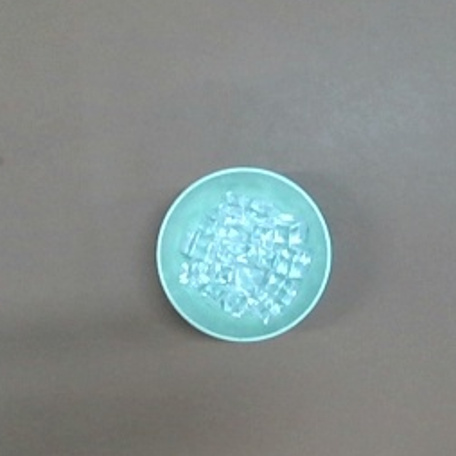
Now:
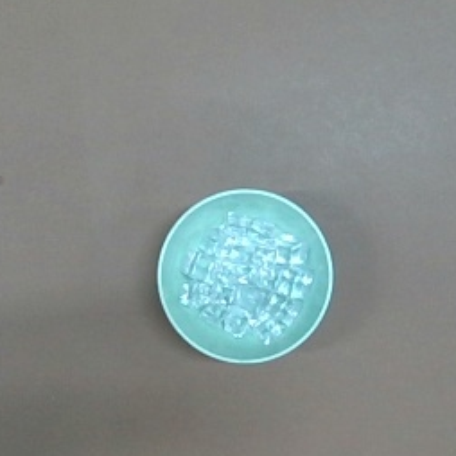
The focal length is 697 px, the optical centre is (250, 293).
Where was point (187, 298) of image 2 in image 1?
[186, 278]
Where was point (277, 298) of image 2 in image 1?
[276, 278]
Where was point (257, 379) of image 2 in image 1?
[256, 359]
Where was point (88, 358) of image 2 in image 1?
[88, 338]
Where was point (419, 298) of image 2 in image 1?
[417, 278]
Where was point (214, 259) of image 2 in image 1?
[213, 238]
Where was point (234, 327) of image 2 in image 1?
[233, 306]
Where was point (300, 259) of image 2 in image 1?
[299, 238]
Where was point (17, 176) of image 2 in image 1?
[17, 157]
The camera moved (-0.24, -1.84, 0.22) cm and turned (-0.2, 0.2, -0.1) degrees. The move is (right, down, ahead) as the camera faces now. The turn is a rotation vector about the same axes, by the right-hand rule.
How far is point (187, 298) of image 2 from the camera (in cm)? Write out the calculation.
Same point in image 1: (186, 278)
Lens distortion: small
With the camera's turn undone = (186, 278) rotated by (0.2, -0.2, 0.1) degrees = (184, 275)
Disparity in y = 275 - 298 = -23 px
Pixels from centre = 275 - 293 = -18 px
Depth = (focal length * move down - pixels from centre * move ahead) / disparity = (697 * (-1.84) - (-18) * 0.22) / (-23) = (-1282.48 - (-3.96)) / (-23) = -1278.52 / (-23) = 55.6 cm
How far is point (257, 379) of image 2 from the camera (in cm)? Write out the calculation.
Same point in image 1: (256, 359)
Lens distortion: small
With the camera's turn undone = (256, 359) rotated by (0.2, -0.2, 0.1) degrees = (253, 357)
Disparity in y = 357 - 379 = -22 px
Pixels from centre = 357 - 293 = 64 px
Depth = (focal length * move down - pixels from centre * move ahead) / disparity = (697 * (-1.84) - 64 * 0.22) / (-22) = (-1282.48 - 14.08) / (-22) = -1296.56 / (-22) = 58.9 cm
